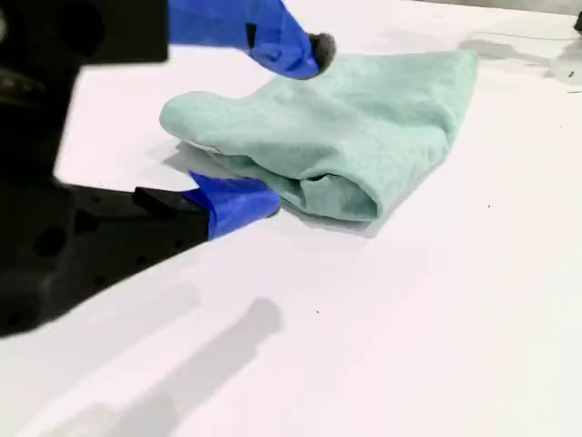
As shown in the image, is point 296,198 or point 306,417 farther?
point 296,198

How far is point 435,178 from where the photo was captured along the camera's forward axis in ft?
0.669

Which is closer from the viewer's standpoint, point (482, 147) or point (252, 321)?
point (252, 321)

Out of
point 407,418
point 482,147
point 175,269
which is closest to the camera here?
point 407,418

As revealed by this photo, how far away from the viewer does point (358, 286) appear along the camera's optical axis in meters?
0.151

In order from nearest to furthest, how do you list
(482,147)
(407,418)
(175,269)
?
(407,418)
(175,269)
(482,147)

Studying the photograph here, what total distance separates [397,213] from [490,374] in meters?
0.083

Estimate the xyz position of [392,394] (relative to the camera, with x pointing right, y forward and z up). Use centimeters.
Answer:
(2.4, 11.8, -6.0)

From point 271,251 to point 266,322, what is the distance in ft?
0.123

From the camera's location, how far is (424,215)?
0.182 meters

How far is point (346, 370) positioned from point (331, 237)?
65 mm

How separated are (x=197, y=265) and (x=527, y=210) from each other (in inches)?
5.83

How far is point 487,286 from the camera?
0.148 meters

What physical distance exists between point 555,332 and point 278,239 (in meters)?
0.107

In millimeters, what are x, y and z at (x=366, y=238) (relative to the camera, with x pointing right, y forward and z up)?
(24, 171, -13)

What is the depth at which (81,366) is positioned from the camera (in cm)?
13.1

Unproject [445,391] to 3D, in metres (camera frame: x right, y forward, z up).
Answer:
(0.039, 0.118, -0.059)

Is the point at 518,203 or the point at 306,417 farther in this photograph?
the point at 518,203

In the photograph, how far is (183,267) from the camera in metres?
0.164

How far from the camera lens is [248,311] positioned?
0.471ft

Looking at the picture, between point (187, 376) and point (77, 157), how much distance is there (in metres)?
0.171

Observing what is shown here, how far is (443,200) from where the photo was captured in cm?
19.0

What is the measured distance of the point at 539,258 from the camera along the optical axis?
6.17 inches
